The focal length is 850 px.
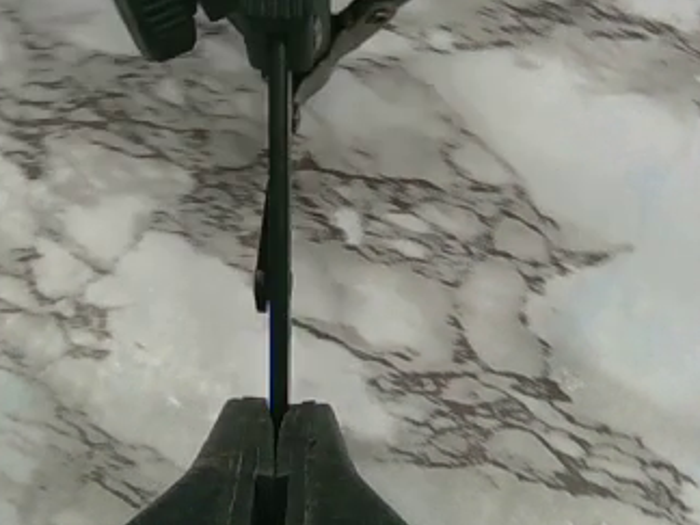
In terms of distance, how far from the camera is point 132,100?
0.604ft

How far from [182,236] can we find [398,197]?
0.150 feet

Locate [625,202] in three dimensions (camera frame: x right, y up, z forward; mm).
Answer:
(58, 13, 182)

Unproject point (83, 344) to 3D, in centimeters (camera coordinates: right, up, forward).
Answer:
(-5.4, -1.7, 16.9)

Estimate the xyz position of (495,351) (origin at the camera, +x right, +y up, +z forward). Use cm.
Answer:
(2.9, -1.8, 17.2)

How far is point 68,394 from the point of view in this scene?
0.167m

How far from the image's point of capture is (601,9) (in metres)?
0.194

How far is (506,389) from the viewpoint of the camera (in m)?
0.170

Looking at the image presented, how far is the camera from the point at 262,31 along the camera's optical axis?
0.418 feet

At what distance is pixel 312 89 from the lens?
17.3 cm

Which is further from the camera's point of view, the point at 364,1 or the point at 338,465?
the point at 364,1

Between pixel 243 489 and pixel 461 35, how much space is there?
0.411 feet

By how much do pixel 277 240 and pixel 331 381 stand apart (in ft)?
0.131

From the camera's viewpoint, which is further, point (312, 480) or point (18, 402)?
point (18, 402)

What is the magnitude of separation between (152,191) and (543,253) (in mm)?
83

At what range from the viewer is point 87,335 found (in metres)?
0.170

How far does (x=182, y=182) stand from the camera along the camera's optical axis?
17.9cm

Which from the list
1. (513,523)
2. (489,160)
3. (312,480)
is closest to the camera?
(312,480)

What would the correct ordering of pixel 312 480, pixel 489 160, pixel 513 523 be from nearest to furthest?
pixel 312 480 < pixel 513 523 < pixel 489 160

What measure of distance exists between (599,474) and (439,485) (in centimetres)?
3.2

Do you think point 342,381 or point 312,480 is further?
point 342,381

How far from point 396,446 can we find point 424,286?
33 millimetres

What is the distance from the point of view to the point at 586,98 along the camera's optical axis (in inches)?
7.39
